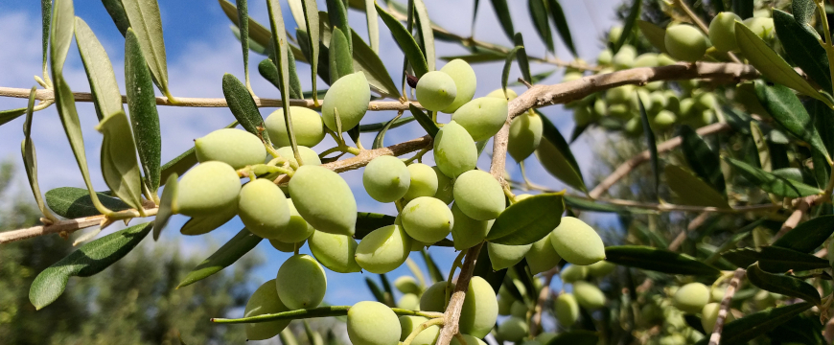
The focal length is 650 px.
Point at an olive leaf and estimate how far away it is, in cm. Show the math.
Location: (84, 263)
Opposite edges: (29, 297), (150, 223)
Size in the image = sqrt((150 - 29)^2 + (297 - 223)^2) = 142 px
Actual size ≈ 4.7 cm
Depth = focal length * actual size / size in the image = 650 * 4.7 / 142 = 21.5 cm
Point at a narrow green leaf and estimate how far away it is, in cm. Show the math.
Location: (142, 110)
Opposite edges: (130, 30), (155, 193)
Size in the image = sqrt((155 - 130)^2 + (193 - 30)^2) = 165 px
Actual size ≈ 5.2 cm
Depth = focal length * actual size / size in the image = 650 * 5.2 / 165 = 20.5 cm
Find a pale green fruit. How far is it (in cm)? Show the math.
Location: (230, 148)
Opposite edges: (194, 146), (266, 149)
Size in the image = sqrt((266 - 194)^2 + (149 - 146)^2) = 72 px
Actual size ≈ 2.1 cm
Depth = focal length * actual size / size in the image = 650 * 2.1 / 72 = 19.0 cm
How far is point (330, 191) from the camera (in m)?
0.184
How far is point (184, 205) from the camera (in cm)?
16.5
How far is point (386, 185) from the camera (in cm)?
20.2
